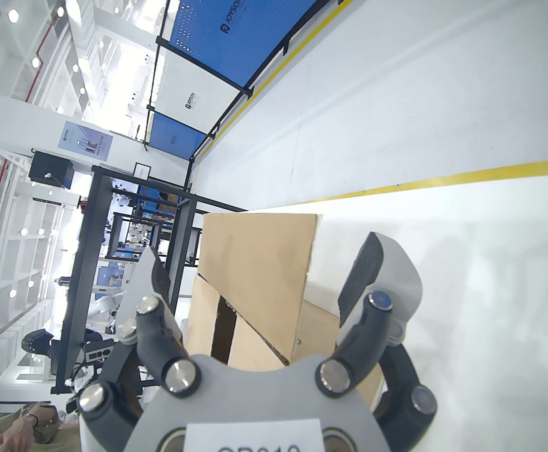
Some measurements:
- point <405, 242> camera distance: 10.2 inches
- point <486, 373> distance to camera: 6.8 inches
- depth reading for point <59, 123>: 121.4 inches
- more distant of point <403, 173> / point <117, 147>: Point <117, 147>
